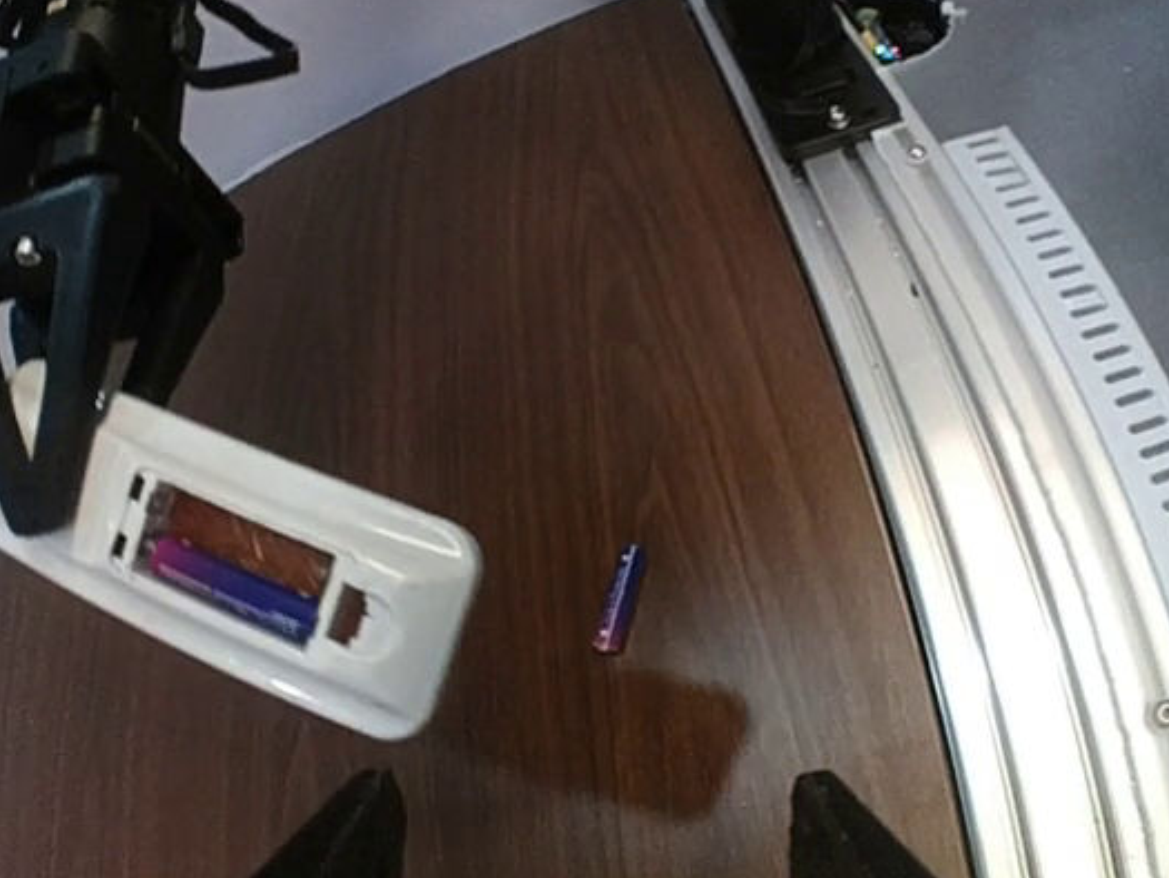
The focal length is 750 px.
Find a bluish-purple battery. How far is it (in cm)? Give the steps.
Location: (620, 609)
Endpoints: (607, 654), (637, 545)
Apparent size = sqrt((637 - 607)^2 + (654 - 545)^2) = 113 px
Real size ≈ 4.5 cm
Depth = focal length * real size / apparent size = 750 * 4.5 / 113 = 29.9 cm
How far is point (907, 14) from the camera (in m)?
0.387
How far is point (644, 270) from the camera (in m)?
0.369
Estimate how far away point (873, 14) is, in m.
0.397
